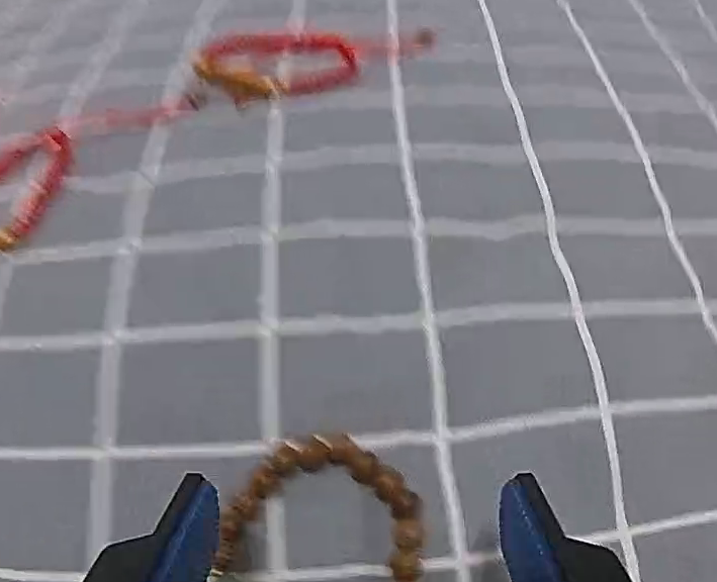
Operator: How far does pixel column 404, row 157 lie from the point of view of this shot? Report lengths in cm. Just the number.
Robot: 23.4
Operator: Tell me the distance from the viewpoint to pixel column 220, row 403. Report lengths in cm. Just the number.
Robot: 17.6
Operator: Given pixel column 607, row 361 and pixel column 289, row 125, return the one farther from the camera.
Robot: pixel column 289, row 125
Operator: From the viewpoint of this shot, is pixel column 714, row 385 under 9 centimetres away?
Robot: no
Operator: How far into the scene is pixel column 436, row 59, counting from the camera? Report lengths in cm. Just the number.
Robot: 27.7
